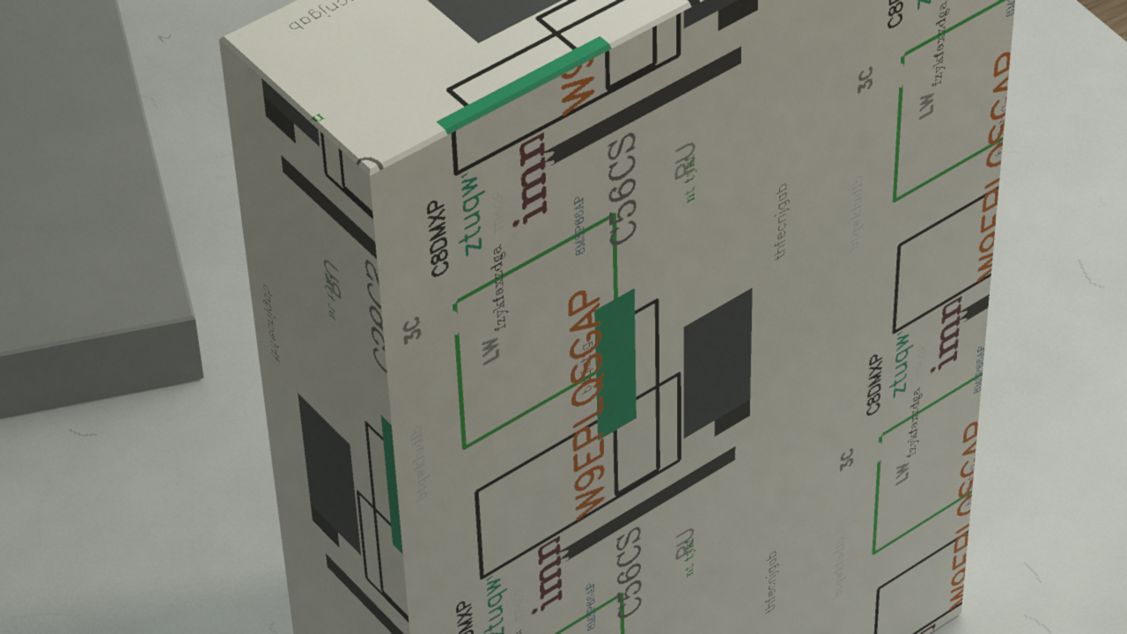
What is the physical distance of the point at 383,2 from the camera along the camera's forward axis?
0.691m

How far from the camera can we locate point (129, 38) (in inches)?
42.75

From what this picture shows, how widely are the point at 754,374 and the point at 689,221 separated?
6.2cm

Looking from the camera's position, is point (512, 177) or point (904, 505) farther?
point (904, 505)

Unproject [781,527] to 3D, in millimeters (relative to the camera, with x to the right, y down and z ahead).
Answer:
(52, 51, 826)

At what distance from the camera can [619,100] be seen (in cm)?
69.2

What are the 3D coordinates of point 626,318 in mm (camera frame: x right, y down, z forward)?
(14, 0, 736)

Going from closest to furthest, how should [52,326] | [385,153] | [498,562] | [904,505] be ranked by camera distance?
[385,153] → [498,562] → [904,505] → [52,326]

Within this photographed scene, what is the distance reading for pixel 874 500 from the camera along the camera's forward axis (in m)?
0.847

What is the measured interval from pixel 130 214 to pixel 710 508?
259 millimetres

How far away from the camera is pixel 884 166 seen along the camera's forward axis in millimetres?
766

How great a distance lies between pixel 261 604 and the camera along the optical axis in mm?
919

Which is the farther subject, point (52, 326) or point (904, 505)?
point (52, 326)

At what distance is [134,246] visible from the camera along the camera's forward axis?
0.982 m

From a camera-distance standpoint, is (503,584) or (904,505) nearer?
(503,584)

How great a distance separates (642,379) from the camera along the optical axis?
0.753 meters

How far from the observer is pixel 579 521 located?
0.769 m

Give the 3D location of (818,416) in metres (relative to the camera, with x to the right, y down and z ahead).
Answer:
(0.060, 0.023, 0.808)

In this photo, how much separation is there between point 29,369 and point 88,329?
0.020 metres

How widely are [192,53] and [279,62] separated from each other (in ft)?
1.335

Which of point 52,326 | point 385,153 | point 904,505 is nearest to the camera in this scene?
point 385,153

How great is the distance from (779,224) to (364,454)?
10.6 cm

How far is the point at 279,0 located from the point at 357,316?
0.419 meters
